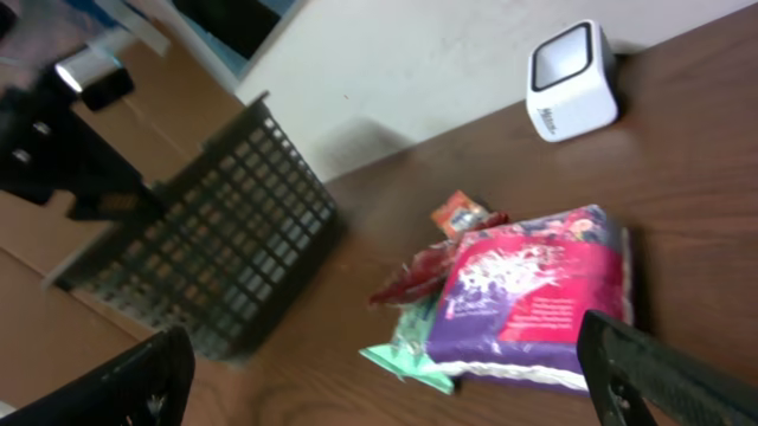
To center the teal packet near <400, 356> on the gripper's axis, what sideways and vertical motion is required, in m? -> 0.020 metres to the right, then 0.168 metres down
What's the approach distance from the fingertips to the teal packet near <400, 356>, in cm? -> ~16.5 centimetres
